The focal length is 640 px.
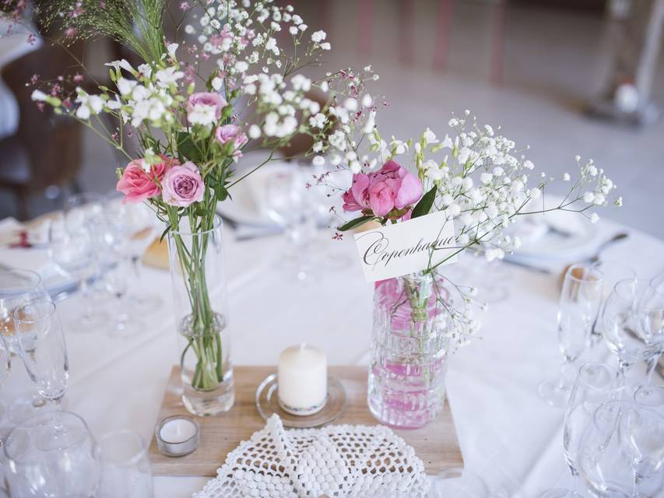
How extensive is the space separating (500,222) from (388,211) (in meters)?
0.16

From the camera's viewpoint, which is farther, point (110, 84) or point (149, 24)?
point (110, 84)

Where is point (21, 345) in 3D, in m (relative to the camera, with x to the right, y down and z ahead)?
(-0.48, 0.15, 0.99)

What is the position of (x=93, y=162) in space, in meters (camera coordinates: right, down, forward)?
(-1.52, -0.55, 4.12)

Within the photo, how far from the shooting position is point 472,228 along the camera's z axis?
904mm

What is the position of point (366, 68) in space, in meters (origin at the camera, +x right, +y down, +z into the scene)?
(0.05, -0.24, 0.87)

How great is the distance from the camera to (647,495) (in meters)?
0.82

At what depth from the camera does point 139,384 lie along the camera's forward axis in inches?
46.3

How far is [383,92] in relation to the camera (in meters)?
5.29

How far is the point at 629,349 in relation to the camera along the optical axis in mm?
1096

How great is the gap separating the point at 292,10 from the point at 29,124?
6.98 feet

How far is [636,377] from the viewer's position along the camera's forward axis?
1182mm

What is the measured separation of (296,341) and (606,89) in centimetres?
444

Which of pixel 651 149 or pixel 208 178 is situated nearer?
pixel 208 178

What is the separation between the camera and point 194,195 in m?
0.82

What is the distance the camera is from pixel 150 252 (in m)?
1.51

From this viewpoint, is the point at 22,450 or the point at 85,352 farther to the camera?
the point at 85,352

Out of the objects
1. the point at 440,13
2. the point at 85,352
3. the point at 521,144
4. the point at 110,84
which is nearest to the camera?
the point at 85,352

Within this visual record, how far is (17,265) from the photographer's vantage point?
1415mm

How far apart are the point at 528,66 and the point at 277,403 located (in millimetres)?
5707

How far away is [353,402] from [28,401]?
56 cm

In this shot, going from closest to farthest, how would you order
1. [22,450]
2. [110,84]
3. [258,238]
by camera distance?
[22,450] < [258,238] < [110,84]

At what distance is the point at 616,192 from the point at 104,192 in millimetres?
2906
